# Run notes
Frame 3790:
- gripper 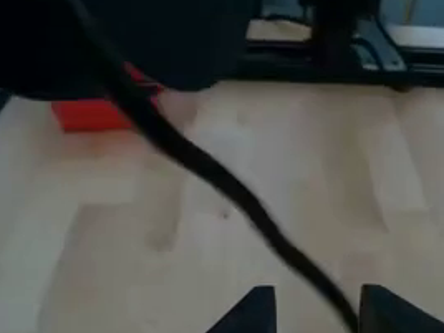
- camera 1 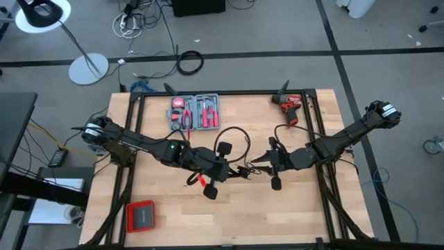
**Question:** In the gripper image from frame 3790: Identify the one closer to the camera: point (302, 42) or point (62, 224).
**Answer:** point (62, 224)

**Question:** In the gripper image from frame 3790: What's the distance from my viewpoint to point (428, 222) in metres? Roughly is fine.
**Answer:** 0.45 m

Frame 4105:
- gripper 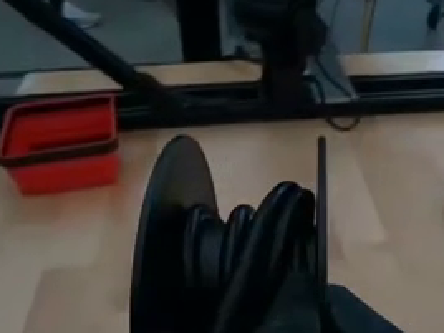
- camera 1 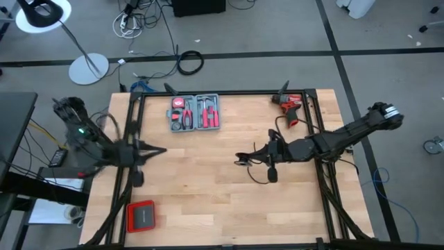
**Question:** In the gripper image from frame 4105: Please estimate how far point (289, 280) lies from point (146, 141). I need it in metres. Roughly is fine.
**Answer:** 0.54 m

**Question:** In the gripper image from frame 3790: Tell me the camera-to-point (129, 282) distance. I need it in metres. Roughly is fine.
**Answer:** 0.40 m

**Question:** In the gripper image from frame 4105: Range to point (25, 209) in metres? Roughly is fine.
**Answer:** 0.55 m

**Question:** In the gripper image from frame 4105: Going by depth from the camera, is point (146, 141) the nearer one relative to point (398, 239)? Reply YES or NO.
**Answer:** NO

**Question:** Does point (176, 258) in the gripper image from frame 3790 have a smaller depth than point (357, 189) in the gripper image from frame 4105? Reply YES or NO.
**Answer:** YES

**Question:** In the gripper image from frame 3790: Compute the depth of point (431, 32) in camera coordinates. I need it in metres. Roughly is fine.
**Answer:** 0.76 m

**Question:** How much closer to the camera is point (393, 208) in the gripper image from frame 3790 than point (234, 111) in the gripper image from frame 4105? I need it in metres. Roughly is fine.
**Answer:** 0.19 m

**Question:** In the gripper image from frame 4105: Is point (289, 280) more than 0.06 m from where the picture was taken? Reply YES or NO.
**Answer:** YES

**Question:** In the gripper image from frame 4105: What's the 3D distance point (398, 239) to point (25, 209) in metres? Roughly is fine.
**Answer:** 0.36 m

